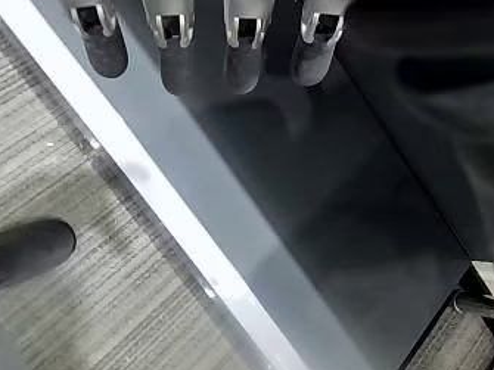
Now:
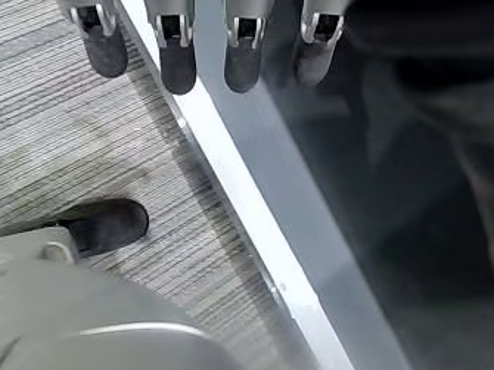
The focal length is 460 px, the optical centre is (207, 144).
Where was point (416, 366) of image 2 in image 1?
[354, 334]
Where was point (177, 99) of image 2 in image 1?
[77, 109]
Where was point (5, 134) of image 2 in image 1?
out of view
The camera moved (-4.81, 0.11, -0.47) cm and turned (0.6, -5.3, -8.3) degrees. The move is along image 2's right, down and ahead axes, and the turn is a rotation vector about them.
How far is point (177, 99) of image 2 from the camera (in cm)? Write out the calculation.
In image 1: (77, 109)
Lens distortion: small
Without the rotation = (77, 109) rotated by (-0.6, 5.3, 8.3) degrees = (128, 100)
Shift in x = 128 - 177 = -49 px
Pixels from centre = 128 - 207 = -79 px
Depth = (focal length · move right - pixels from centre · move ahead) / shift = (460 · (-4.81) - (-79) · (-0.47)) / (-49) = (-2212.6 - 37.13) / (-49) = -2249.73 / (-49) = 45.9 cm
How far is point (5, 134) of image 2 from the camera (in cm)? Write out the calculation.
In image 1: out of view, so can't triangulate
Depth ≈ 53.4 cm
